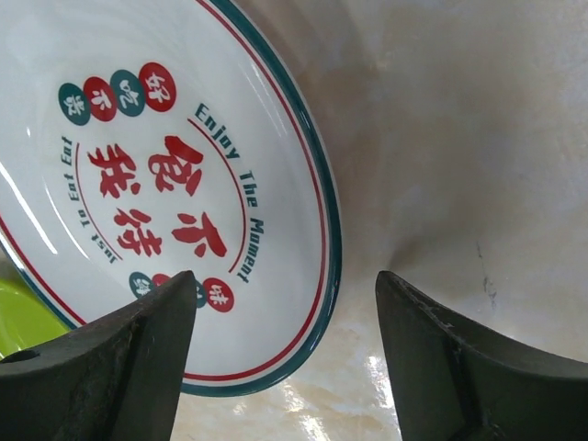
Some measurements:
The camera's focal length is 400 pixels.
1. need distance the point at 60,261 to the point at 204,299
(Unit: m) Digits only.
0.090
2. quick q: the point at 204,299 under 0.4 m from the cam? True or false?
true
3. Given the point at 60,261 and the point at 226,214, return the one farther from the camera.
point at 60,261
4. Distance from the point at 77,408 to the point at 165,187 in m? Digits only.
0.125
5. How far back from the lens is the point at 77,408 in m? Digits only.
0.064
